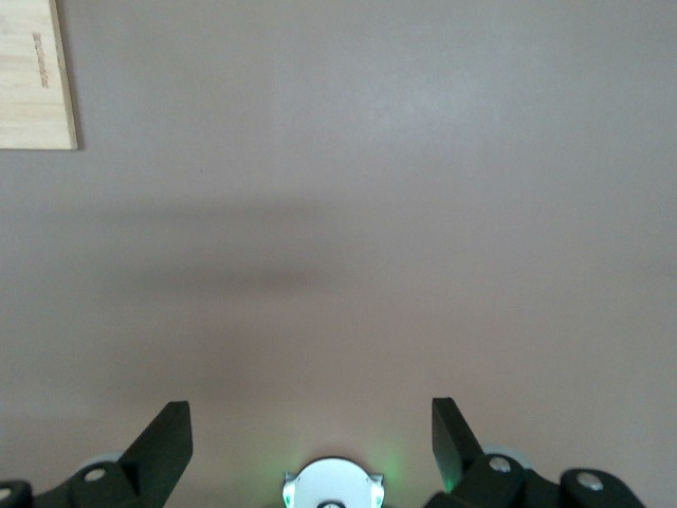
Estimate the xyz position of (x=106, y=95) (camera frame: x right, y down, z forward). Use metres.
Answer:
(-0.341, -0.232, 0.589)

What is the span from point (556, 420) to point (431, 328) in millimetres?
293

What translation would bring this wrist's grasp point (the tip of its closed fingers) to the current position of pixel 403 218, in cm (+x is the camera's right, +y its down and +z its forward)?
(10.7, -11.7, 46.5)

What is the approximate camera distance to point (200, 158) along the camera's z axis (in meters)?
0.61

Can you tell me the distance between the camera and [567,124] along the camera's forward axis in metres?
0.59

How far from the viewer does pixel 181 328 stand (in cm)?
68.3

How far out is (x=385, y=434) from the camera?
73.1cm

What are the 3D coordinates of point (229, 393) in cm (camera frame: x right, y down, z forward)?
(-19.6, 24.1, 71.4)

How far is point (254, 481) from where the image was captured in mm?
762

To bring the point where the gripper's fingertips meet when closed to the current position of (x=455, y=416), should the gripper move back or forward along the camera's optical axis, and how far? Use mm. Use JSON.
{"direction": "back", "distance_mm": 34}

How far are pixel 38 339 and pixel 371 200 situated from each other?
2.004 ft

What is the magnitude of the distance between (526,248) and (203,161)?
51.3 cm

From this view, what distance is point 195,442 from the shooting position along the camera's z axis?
2.434 feet

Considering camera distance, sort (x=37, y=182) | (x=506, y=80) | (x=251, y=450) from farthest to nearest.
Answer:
1. (x=251, y=450)
2. (x=37, y=182)
3. (x=506, y=80)

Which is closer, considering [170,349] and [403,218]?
[403,218]

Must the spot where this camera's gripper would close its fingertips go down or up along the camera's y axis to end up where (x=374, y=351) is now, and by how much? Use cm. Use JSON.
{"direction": "down", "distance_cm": 10.2}

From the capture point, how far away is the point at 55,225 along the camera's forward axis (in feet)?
2.10

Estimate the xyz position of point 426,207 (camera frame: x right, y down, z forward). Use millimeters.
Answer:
(131, -73, 625)

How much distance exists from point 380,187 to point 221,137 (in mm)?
247

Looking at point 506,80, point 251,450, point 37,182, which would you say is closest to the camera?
point 506,80

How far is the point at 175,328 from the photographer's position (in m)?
0.68

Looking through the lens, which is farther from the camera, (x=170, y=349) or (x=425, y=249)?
(x=170, y=349)

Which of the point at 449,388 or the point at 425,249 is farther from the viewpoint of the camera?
the point at 449,388

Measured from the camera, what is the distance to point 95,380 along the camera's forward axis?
28.02 inches

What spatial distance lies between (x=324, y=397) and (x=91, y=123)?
56.9 cm

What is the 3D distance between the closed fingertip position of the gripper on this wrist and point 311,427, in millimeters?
618

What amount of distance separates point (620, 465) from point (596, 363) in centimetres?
22.1
